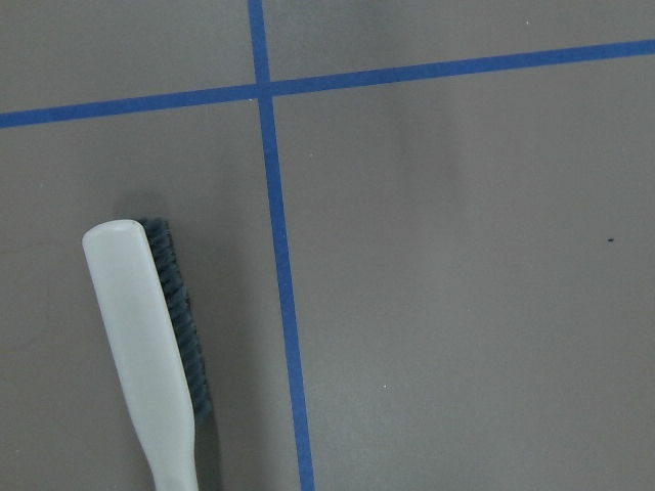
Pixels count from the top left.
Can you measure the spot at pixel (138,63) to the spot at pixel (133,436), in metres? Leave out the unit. 0.264
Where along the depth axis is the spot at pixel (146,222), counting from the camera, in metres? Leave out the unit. 0.332
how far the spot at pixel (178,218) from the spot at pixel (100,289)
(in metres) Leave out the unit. 0.070
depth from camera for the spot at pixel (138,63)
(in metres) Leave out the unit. 0.329
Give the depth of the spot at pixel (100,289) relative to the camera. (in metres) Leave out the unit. 0.298
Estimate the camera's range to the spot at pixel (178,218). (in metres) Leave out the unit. 0.333
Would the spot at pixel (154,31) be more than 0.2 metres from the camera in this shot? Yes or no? yes
